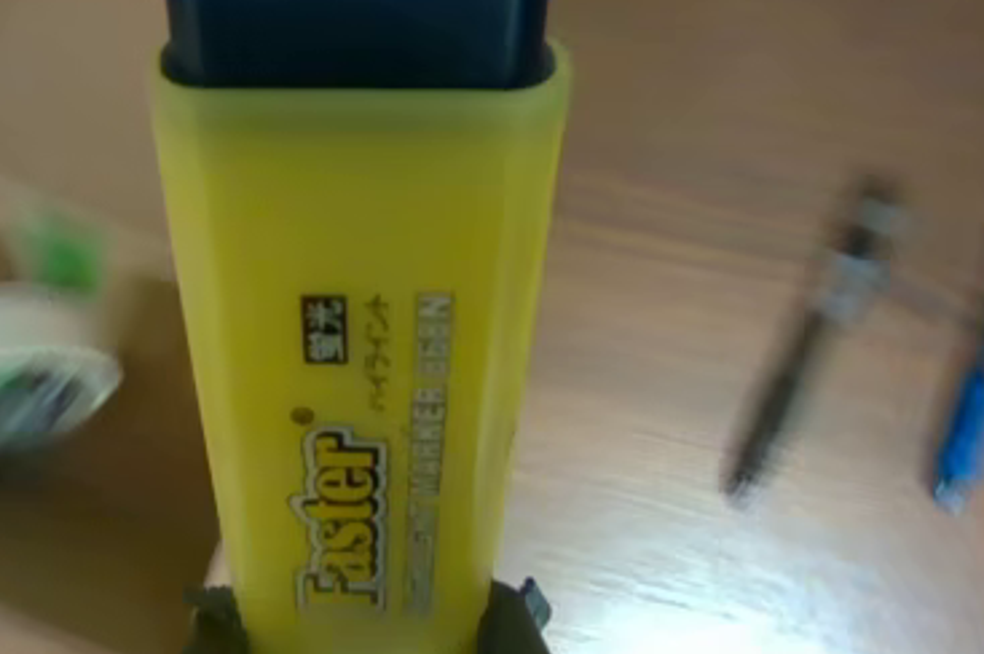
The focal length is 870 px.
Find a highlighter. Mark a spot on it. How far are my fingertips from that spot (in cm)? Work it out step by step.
Where the fingertips would meet: at (365, 630), depth ≈ 9.5 cm
Highlighter: at (360, 103), depth ≈ 5.4 cm
Forward = object depth - fingertip depth = 5.4 - 9.5 = -4.1 cm
Right of the fingertips ≈ 0.0 cm
Down from the fingertips ≈ -4.8 cm
Distance = √(forward² + right² + down²) = √((-4.1)² + 0.0² + (-4.8)²) = 6.3 cm
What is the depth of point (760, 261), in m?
0.355
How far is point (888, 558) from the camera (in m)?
0.372
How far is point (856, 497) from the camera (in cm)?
36.8
